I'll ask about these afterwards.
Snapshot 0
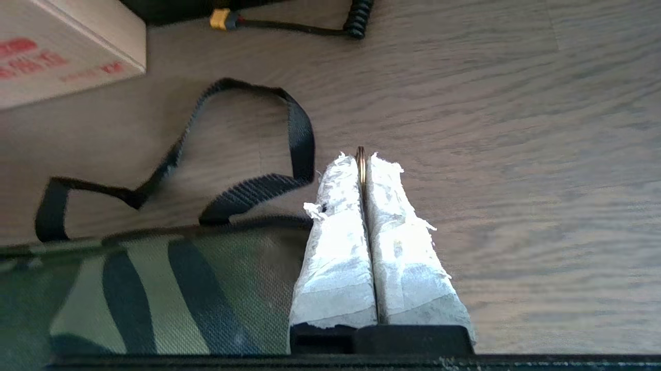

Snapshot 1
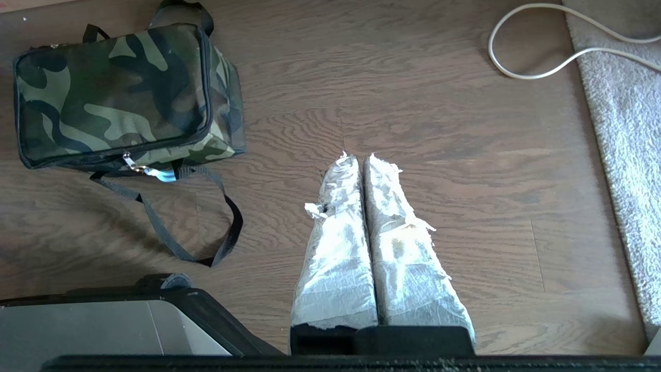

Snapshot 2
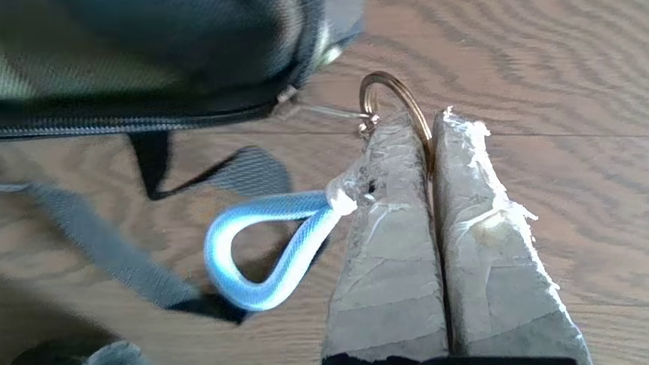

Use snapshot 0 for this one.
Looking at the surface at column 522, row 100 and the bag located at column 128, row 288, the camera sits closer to the bag located at column 128, row 288.
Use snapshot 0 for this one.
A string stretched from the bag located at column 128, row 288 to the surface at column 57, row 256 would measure 6 cm.
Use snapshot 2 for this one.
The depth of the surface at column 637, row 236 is 32 cm.
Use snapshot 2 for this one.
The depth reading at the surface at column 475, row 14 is 29 cm.
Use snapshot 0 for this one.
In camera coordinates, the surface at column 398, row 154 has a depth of 35 cm.
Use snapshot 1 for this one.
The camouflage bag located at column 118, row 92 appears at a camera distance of 51 cm.
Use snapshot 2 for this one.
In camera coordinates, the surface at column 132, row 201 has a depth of 39 cm.
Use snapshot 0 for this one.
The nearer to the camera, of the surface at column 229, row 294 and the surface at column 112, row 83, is the surface at column 229, row 294.
